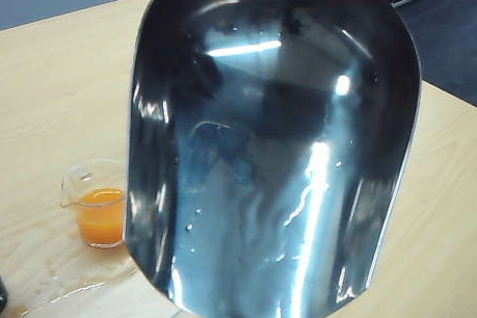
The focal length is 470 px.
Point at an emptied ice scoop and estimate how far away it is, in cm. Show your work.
Pixel: (253, 210)
Opposite edges: (130, 121), (405, 155)
Apparent size = √((405 − 130)² + (155 − 121)²) = 277 px
True size ≈ 12.1 cm
Depth = focal length × true size ÷ apparent size = 470 × 12.1 ÷ 277 = 20.5 cm
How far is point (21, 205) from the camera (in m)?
0.460
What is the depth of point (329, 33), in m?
0.216
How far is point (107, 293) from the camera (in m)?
0.406
